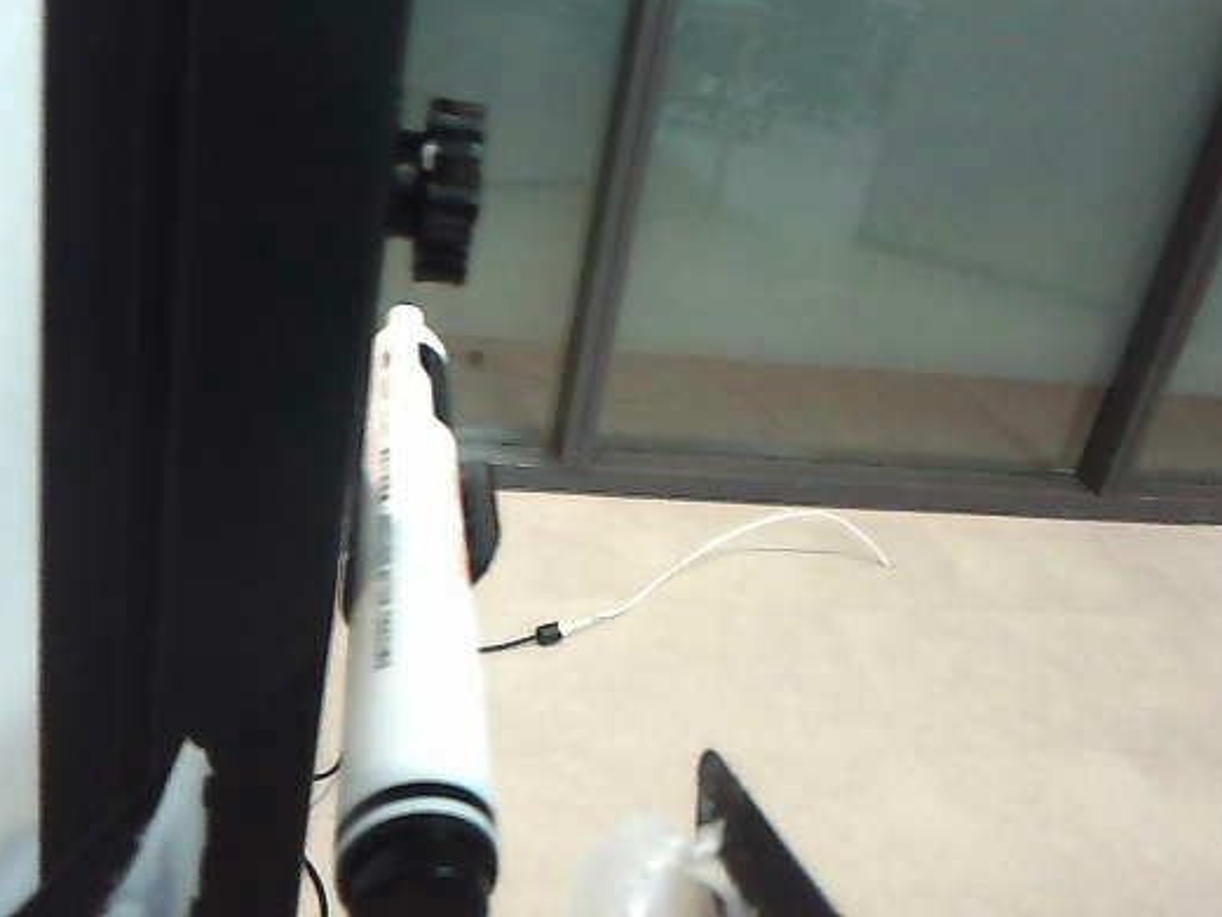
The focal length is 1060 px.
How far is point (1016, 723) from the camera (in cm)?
150.6
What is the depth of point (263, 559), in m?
0.13
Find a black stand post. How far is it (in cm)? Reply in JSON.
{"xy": [238, 331], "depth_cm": 11.5}
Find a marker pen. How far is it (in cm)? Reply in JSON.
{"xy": [416, 592], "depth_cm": 12.4}
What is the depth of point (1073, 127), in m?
1.67
